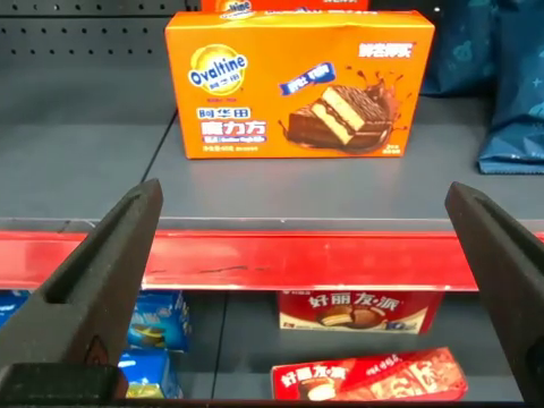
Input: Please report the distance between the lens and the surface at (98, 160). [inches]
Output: 12.3 inches.
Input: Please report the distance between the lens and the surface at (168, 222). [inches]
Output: 10.0 inches.
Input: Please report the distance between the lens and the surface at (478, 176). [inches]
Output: 11.1 inches.
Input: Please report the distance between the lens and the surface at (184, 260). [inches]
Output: 9.8 inches.
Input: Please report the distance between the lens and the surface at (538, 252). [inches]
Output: 3.5 inches.
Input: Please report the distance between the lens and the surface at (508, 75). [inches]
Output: 11.5 inches.
